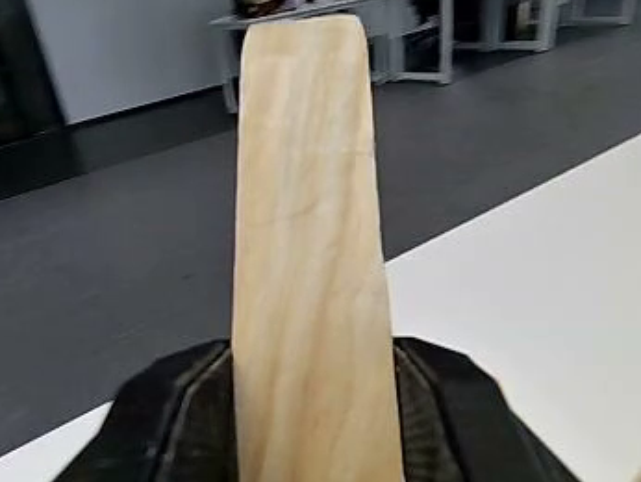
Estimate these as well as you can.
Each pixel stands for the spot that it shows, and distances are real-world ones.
Going straight from point (288, 360) to point (477, 223) covers 60 centimeters.
The estimated distance from point (230, 419) to point (521, 473) is 5 centimeters.
Along the camera's viewing axis, point (521, 473) is 6 centimeters out.
Relative to the camera, point (401, 371) sits at a depth of 9 centimeters.
Point (323, 382) and point (541, 191) are 70 centimeters apart.
Ranking point (477, 223) and point (323, 382) by depth, the farther comes out as point (477, 223).
Point (288, 360) appears at a camera distance of 9 centimeters.
